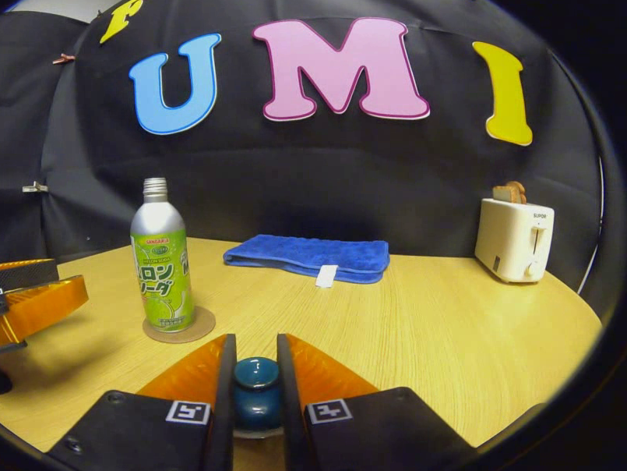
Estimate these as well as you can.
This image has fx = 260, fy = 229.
### If I'm looking through this camera, how far away is the wooden counter seen at (417,331)? Measure in m. Use a full sentence.
The wooden counter seen at (417,331) has a depth from the camera of 0.284 m.

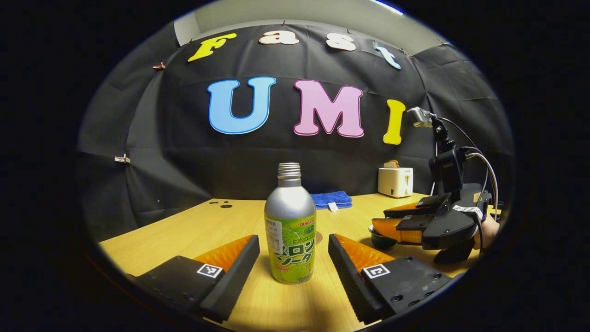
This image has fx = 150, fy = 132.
### If I'm looking through this camera, how far away is the teacup seen at (380,239)? Measure in m. Use a full sentence.
The teacup seen at (380,239) has a depth from the camera of 0.217 m.

